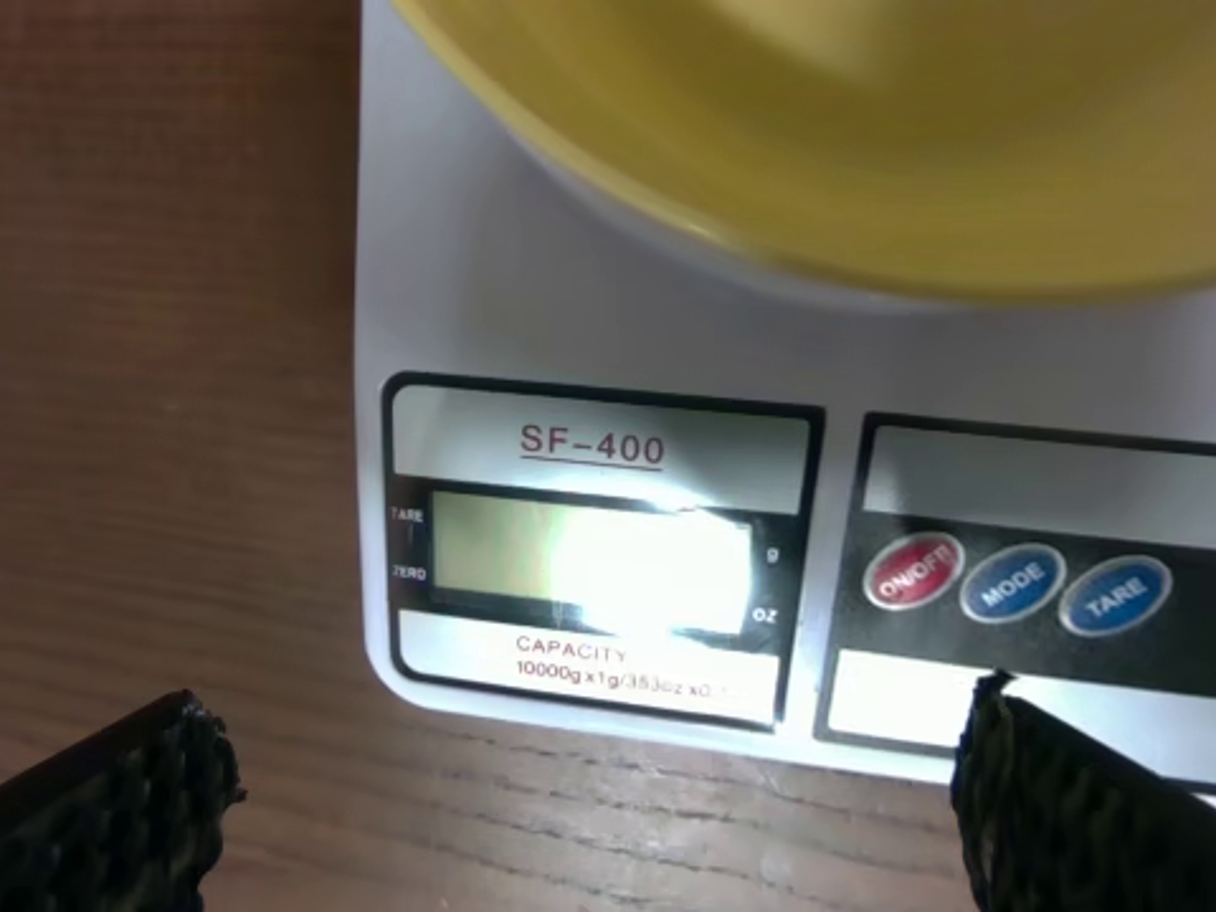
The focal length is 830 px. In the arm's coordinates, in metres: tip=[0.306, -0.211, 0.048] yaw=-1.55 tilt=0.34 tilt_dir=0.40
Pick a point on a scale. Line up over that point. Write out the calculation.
Scale: at (748, 507)
Spot straight below the gripper: (619, 628)
Gap right in the image ~ 0.019 m
Gap up in the image ~ 0.022 m
Image right, in the arm's axes = (cos(yaw), sin(yaw)) = (cos(-1.55), sin(-1.55)) = (0.021, -1.000)
Image up, in the arm's axes = (-sin(yaw), cos(yaw)) = (1.000, 0.021)
Move = gap right * image right + gap up * image up = 0.019 * (0.021, -1.000) + 0.022 * (1.000, 0.021) = (0.022, -0.019) m
Goal = tip + move = (0.306, -0.211) + (0.022, -0.019) = (0.328, -0.230) m
Length of the move = sqrt(0.022**2 + (-0.019)**2) = 0.029 m
Lined up to begin with (within 0.02 m)? 0.029 >= 0.02, so no
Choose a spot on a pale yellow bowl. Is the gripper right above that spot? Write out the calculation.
Pale yellow bowl: at (1019, 150)
Spot straight below the gripper: (619, 628)
Gap right in the image ~ 0.045 m
Gap up in the image ~ 0.068 m
Image right, in the arm's axes = (cos(yaw), sin(yaw)) = (cos(-1.55), sin(-1.55)) = (0.021, -1.000)
Image up, in the arm's axes = (-sin(yaw), cos(yaw)) = (1.000, 0.021)
Move = gap right * image right + gap up * image up = 0.045 * (0.021, -1.000) + 0.068 * (1.000, 0.021) = (0.069, -0.044) m
Goal = tip + move = (0.306, -0.211) + (0.069, -0.044) = (0.375, -0.255) m
Length of the move = sqrt(0.069**2 + (-0.044)**2) = 0.082 m
Lined up (within 0.02 m)? 0.082 >= 0.02, so no
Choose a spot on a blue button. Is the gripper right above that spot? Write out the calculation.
Blue button: at (1012, 583)
Spot straight below the gripper: (619, 628)
Gap right in the image ~ 0.059 m
Gap up in the image ~ 0.011 m
Image right, in the arm's axes = (cos(yaw), sin(yaw)) = (cos(-1.55), sin(-1.55)) = (0.021, -1.000)
Image up, in the arm's axes = (-sin(yaw), cos(yaw)) = (1.000, 0.021)
Move = gap right * image right + gap up * image up = 0.059 * (0.021, -1.000) + 0.011 * (1.000, 0.021) = (0.012, -0.059) m
Goal = tip + move = (0.306, -0.211) + (0.012, -0.059) = (0.318, -0.270) m
Length of the move = sqrt(0.012**2 + (-0.059)**2) = 0.060 m
Lined up (within 0.02 m)? 0.060 >= 0.02, so no
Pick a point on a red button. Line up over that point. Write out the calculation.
Red button: at (918, 566)
Spot straight below the gripper: (619, 628)
Gap right in the image ~ 0.045 m
Gap up in the image ~ 0.013 m
Image right, in the arm's axes = (cos(yaw), sin(yaw)) = (cos(-1.55), sin(-1.55)) = (0.021, -1.000)
Image up, in the arm's axes = (-sin(yaw), cos(yaw)) = (1.000, 0.021)
Move = gap right * image right + gap up * image up = 0.045 * (0.021, -1.000) + 0.013 * (1.000, 0.021) = (0.014, -0.045) m
Goal = tip + move = (0.306, -0.211) + (0.014, -0.045) = (0.320, -0.256) m
Length of the move = sqrt(0.014**2 + (-0.045)**2) = 0.047 m
Lined up to begin with (within 0.02 m)? 0.047 >= 0.02, so no
